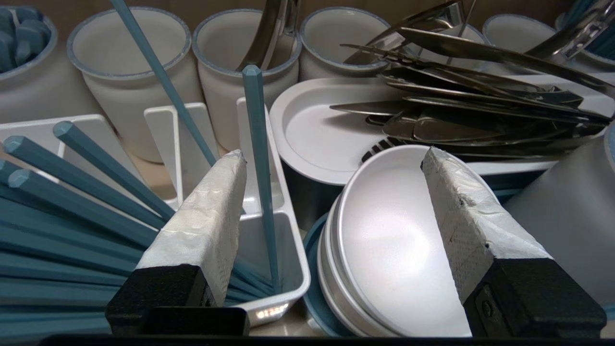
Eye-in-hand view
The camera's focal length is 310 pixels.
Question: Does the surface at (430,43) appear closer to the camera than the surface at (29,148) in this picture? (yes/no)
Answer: no

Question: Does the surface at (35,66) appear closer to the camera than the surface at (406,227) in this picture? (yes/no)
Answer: no

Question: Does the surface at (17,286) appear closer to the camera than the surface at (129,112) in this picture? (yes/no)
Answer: yes

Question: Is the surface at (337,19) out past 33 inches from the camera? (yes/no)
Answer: no

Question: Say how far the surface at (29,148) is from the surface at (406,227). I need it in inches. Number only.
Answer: 8.1

